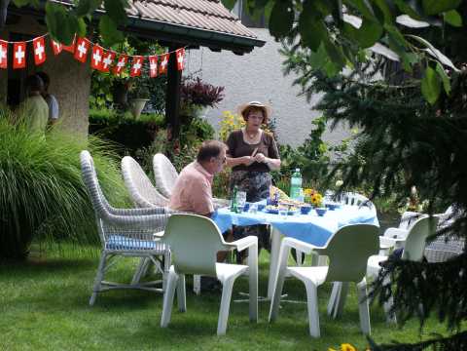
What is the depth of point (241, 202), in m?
9.15
